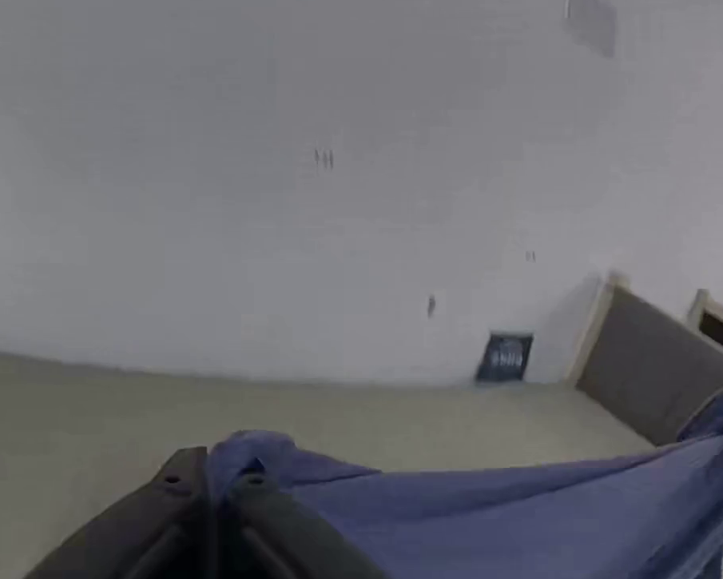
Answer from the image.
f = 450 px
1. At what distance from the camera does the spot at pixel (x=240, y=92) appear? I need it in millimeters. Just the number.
758
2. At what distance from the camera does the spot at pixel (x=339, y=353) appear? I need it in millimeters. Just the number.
1055
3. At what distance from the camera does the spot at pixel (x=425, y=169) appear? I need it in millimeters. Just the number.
965
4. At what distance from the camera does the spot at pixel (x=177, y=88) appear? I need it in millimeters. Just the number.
709
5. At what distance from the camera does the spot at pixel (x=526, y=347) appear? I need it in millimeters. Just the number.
1302
